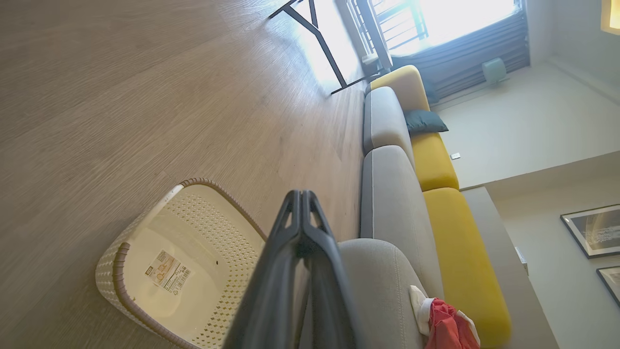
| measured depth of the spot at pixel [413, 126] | 269 cm |
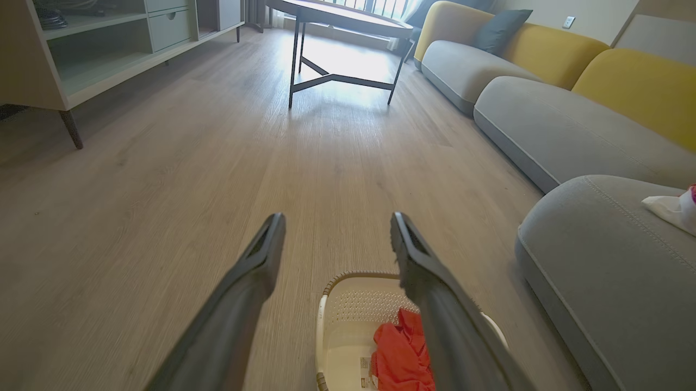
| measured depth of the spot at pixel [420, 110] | 181 cm |
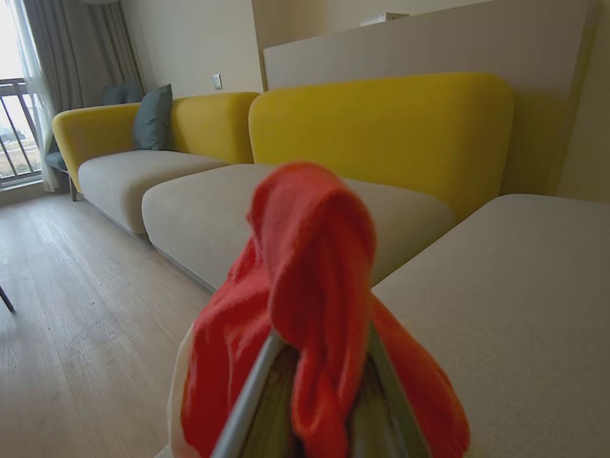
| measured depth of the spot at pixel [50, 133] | 282 cm |
